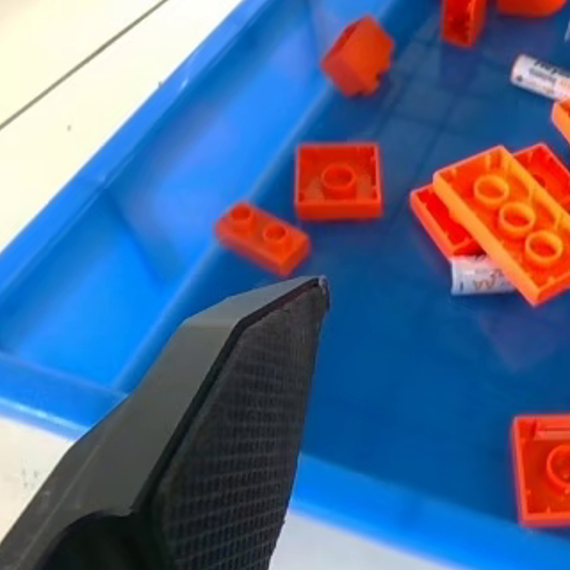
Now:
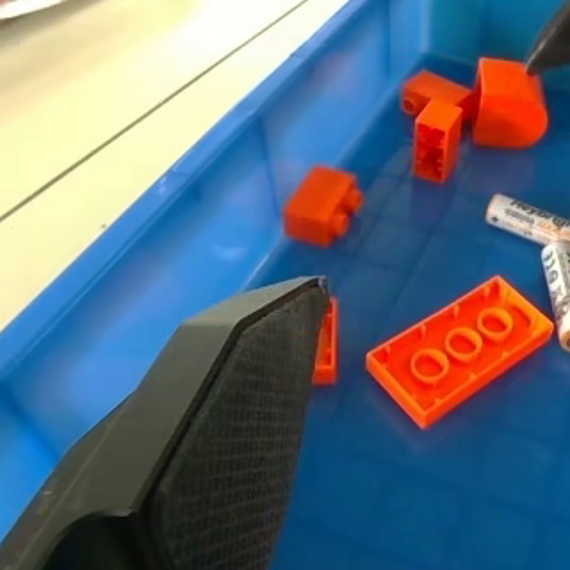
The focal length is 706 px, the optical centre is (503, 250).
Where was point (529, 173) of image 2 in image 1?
[552, 38]
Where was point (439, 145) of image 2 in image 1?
[466, 9]
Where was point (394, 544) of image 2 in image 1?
[436, 346]
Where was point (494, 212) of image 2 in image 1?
[518, 72]
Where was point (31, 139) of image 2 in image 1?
[82, 5]
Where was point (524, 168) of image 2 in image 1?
[547, 33]
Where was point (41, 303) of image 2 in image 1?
[131, 128]
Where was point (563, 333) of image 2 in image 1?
out of view
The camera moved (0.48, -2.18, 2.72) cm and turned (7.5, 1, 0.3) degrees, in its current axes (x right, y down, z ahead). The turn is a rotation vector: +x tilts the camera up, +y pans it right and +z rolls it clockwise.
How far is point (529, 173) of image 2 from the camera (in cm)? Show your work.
Same point in image 1: (552, 38)
Lens distortion: small
With the camera's turn undone = (552, 38) rotated by (-7.5, -1, -0.3) degrees = (538, 135)
Parallax in y = 135 - 173 = -38 px
Pixels from centre = 135 - 250 = -115 px
Depth = (focal length × move down - pixels from centre × move ahead) / parallax = (706 × (-2.18) - (-115) × 2.72) / (-38) = (-1539.08 - (-312.8)) / (-38) = -1226.28 / (-38) = 32.3 cm
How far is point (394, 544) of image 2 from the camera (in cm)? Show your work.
Same point in image 1: (436, 346)
Lens distortion: small
With the camera's turn undone = (436, 346) rotated by (-7.5, -1, -0.3) degrees = (422, 443)
Parallax in y = 443 - 544 = -101 px
Pixels from centre = 443 - 250 = 193 px
Depth = (focal length × move down - pixels from centre × move ahead) / parallax = (706 × (-2.18) - 193 × 2.72) / (-101) = (-1539.08 - 524.96) / (-101) = -2064.04 / (-101) = 20.4 cm
